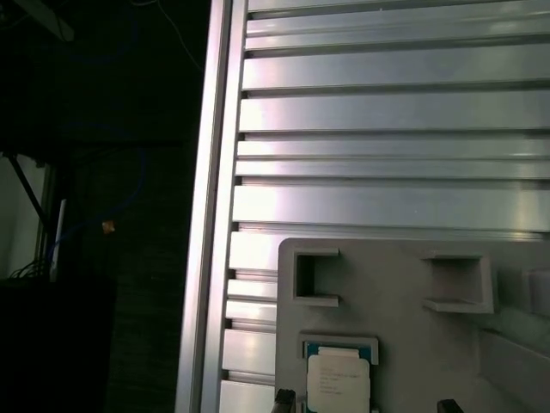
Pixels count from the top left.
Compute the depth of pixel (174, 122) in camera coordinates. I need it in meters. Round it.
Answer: 1.3 m, roughly.
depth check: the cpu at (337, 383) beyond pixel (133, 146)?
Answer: No.
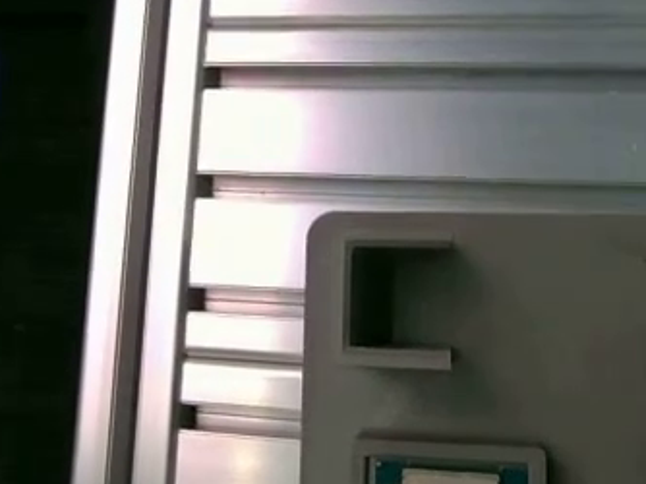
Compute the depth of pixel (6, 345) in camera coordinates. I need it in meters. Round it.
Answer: 1.2 m, roughly.
